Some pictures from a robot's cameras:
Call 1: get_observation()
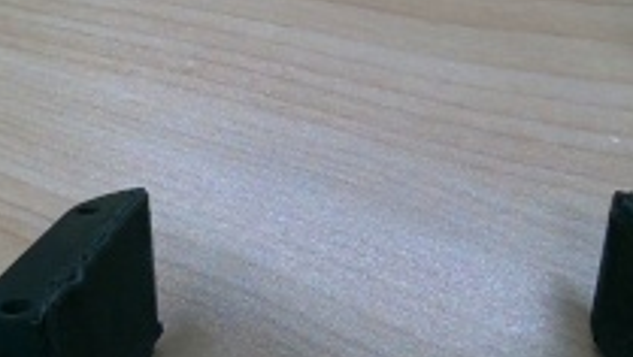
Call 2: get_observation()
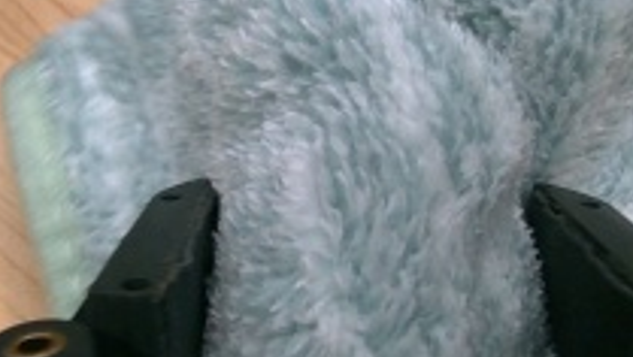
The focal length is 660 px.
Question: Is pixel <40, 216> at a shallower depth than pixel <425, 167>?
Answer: Nope.

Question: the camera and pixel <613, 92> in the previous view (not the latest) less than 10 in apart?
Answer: Yep.

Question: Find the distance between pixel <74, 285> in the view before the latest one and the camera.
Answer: 2.7 in.

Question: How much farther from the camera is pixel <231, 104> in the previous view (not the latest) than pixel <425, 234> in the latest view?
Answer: 1.7 in.

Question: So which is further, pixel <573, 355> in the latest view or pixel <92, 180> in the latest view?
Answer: Pixel <92, 180> in the latest view.

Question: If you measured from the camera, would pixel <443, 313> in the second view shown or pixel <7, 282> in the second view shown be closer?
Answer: Pixel <443, 313> in the second view shown.

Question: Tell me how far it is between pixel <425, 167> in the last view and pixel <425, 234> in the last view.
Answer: 0.3 in.

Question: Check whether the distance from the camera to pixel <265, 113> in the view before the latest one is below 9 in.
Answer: Yep.

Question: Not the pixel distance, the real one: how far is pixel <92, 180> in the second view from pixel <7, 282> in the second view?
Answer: 1.0 in.

